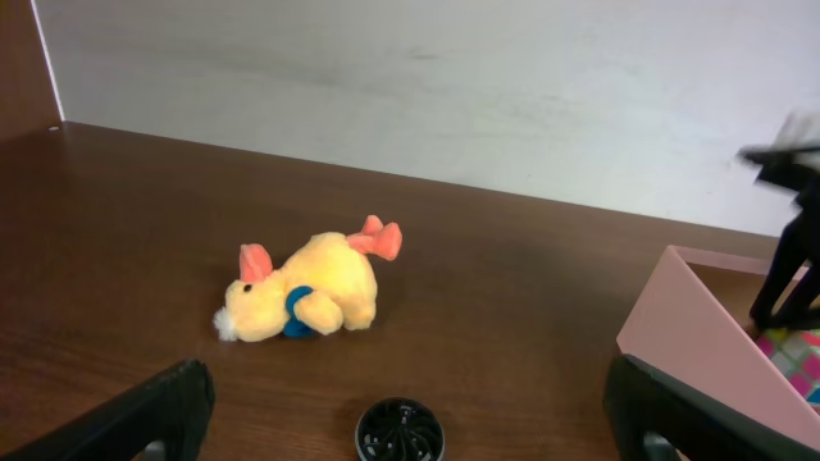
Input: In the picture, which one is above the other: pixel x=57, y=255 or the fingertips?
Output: pixel x=57, y=255
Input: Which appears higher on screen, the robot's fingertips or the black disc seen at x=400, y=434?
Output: the robot's fingertips
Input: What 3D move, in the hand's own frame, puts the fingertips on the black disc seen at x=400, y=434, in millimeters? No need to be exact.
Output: left by 6 mm, down by 136 mm and forward by 91 mm
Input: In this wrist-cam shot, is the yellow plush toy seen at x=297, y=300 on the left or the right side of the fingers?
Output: left
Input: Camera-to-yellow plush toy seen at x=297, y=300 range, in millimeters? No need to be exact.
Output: 300 mm
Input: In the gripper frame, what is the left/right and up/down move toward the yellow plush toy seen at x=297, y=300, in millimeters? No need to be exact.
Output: left by 82 mm and down by 105 mm
